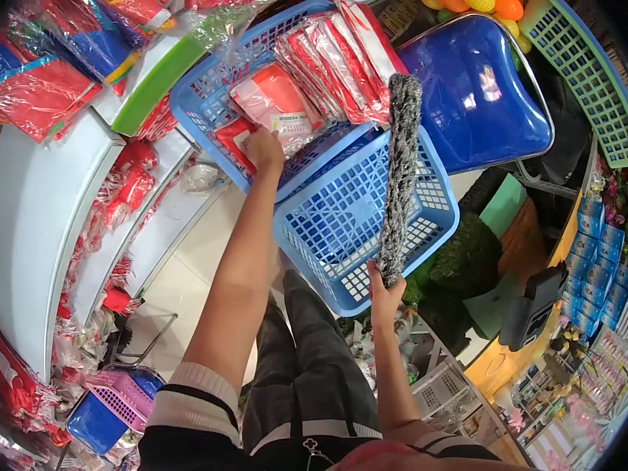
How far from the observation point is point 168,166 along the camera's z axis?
19.91 inches

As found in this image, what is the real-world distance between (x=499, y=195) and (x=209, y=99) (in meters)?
1.51

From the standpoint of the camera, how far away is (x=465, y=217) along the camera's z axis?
1.11 m

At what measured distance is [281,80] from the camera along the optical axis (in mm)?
467

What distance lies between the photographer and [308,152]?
54.0cm

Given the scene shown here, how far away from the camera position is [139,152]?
0.45 meters

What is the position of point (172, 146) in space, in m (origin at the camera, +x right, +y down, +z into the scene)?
(-0.348, -0.223, 0.495)

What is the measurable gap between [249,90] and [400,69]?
31.8 centimetres

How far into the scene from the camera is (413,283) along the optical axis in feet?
3.96

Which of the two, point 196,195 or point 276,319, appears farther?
point 276,319

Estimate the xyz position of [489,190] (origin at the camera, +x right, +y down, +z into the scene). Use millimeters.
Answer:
(1066, -271, 1160)

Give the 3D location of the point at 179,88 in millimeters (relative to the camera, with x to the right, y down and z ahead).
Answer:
(-242, -273, 332)

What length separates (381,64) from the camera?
0.35 meters

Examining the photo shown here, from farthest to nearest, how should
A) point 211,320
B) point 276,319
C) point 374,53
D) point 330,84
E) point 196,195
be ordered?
point 276,319 → point 196,195 → point 330,84 → point 374,53 → point 211,320

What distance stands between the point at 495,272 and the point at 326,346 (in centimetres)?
107.7

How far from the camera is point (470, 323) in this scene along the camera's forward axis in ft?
3.93

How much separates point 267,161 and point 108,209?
0.39m

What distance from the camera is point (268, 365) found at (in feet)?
2.30

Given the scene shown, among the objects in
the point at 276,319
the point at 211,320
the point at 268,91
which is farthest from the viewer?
the point at 276,319

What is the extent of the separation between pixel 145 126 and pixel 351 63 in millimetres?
426

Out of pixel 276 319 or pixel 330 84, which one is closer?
pixel 330 84

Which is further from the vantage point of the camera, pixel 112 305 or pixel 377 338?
pixel 112 305

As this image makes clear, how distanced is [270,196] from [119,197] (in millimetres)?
365
